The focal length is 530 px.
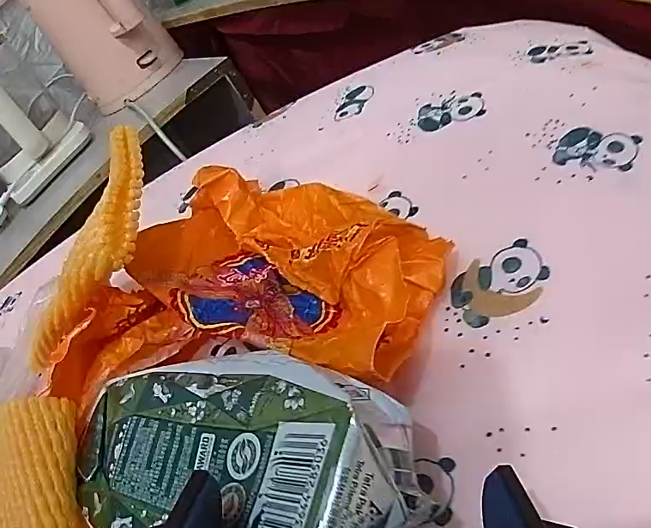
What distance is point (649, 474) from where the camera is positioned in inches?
4.35

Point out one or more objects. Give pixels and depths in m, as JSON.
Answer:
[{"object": "crushed green carton", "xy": [255, 468], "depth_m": 0.119}]

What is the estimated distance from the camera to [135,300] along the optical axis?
21.5 cm

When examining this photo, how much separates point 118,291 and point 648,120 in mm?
232

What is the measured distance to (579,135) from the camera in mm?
197

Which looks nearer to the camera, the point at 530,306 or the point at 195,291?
the point at 530,306

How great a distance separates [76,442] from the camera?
16.9 cm

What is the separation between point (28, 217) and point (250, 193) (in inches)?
19.43

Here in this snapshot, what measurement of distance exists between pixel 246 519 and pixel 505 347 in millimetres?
94

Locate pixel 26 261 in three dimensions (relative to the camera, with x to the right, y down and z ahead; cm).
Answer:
(-33.8, -1.4, 53.6)

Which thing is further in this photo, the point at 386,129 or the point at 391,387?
the point at 386,129

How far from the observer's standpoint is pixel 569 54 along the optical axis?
9.49 inches

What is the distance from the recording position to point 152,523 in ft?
0.429

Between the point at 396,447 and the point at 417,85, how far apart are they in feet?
0.725

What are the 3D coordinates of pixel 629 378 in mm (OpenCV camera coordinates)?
(85, 30, 130)

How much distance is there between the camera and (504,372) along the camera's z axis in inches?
5.99

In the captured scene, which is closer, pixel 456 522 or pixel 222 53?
pixel 456 522

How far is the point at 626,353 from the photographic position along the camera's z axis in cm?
13.5
